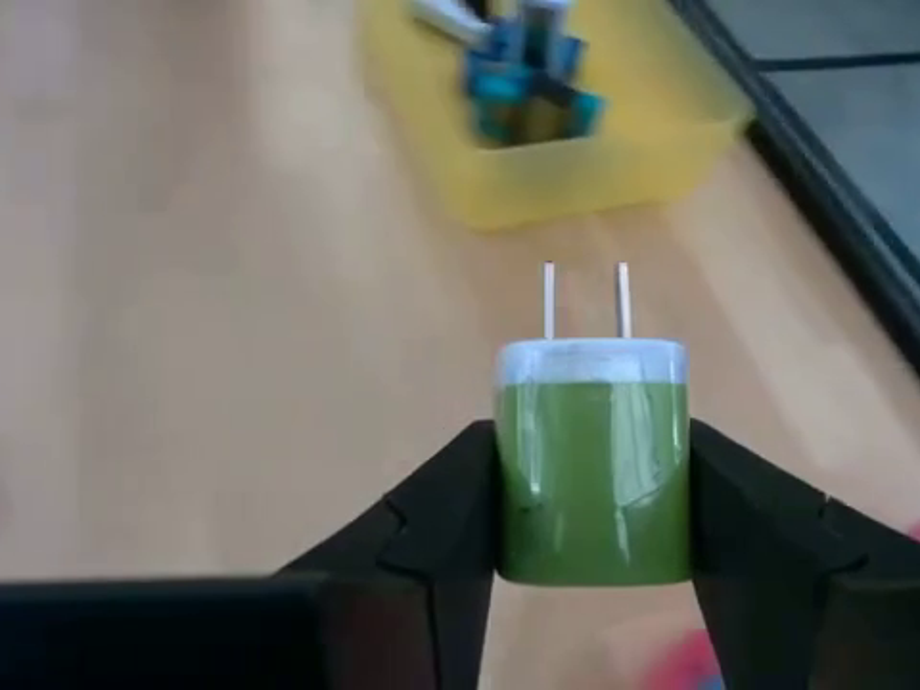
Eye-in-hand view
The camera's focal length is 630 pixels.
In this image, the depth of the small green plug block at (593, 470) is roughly 87 millimeters.
